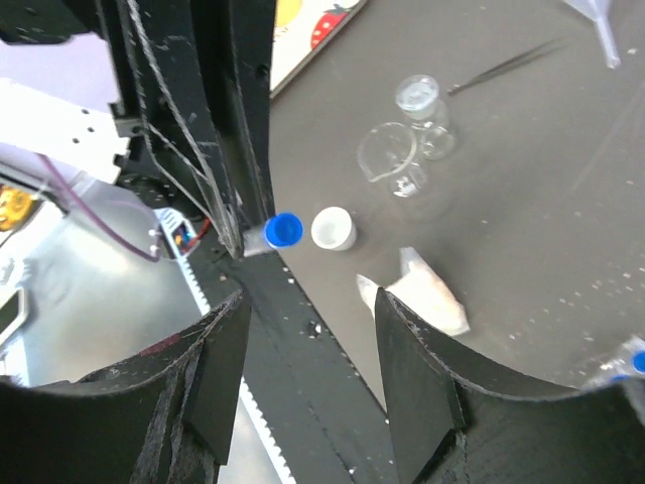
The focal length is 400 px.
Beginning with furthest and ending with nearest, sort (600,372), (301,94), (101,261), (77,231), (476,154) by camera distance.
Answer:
(77,231)
(101,261)
(301,94)
(476,154)
(600,372)

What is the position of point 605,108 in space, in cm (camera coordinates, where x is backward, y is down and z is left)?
(-36.6, -12.8, -26.5)

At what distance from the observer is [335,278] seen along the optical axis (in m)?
0.443

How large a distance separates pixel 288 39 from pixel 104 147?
33.2 cm

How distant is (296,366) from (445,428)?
0.376 metres

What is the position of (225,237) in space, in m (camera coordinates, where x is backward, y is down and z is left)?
(-0.190, -0.004, 0.047)

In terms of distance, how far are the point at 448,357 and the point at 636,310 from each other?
316 mm

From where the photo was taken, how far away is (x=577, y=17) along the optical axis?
404 millimetres

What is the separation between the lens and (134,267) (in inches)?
23.86

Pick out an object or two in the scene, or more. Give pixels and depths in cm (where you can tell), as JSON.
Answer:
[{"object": "small beaker", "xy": [392, 159]}, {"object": "pale packet", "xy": [424, 300], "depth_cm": 35.7}, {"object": "tiny clear flask", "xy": [422, 101]}, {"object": "white round dish", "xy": [333, 227], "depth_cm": 42.8}]

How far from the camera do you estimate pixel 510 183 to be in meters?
0.385

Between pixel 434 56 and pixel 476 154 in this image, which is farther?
pixel 434 56

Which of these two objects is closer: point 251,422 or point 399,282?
point 399,282

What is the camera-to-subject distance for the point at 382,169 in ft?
1.495

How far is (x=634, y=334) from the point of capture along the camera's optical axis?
1.003ft

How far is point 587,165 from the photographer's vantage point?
35.8cm

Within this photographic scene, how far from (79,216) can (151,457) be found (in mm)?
791

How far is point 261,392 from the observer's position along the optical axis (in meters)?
0.437
